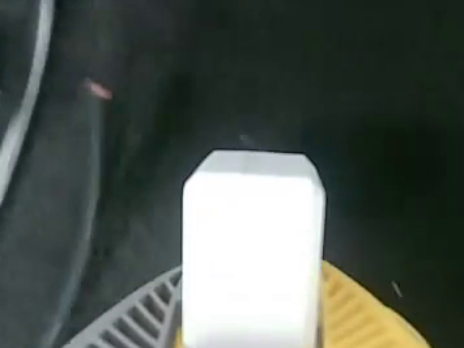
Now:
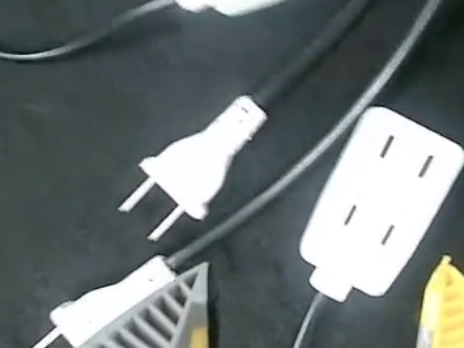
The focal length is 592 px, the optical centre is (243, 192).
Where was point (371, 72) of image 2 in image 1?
[71, 225]
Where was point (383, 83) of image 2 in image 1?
[86, 239]
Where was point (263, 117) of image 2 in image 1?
out of view
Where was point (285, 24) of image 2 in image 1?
out of view
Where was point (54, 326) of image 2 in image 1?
out of view
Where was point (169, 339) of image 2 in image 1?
on the gripper
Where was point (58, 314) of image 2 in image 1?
out of view
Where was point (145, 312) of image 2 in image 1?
on the gripper
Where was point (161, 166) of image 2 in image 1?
out of view
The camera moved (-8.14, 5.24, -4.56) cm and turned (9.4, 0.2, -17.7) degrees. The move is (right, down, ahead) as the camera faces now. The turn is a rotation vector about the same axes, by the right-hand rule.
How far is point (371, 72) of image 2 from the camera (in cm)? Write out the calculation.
Match in image 1: (71, 225)
Lens distortion: small
Without the rotation = (71, 225) rotated by (-9.4, -0.2, 17.7) degrees = (49, 267)
Shift in x = 49 - 371 = -322 px
Pixels from centre = 49 - 243 = -194 px
Depth = (focal length · move right - pixels from centre · move ahead) / shift = (592 · (-8.14) - (-194) · (-4.56)) / (-322) = (-4818.88 - 884.64) / (-322) = -5703.52 / (-322) = 17.7 cm
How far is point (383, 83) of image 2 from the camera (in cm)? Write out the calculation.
Match in image 1: (86, 239)
Lens distortion: small
Without the rotation = (86, 239) rotated by (-9.4, -0.2, 17.7) degrees = (59, 285)
Shift in x = 59 - 383 = -324 px
Pixels from centre = 59 - 243 = -184 px
Depth = (focal length · move right - pixels from centre · move ahead) / shift = (592 · (-8.14) - (-184) · (-4.56)) / (-324) = (-4818.88 - 839.04) / (-324) = -5657.92 / (-324) = 17.5 cm
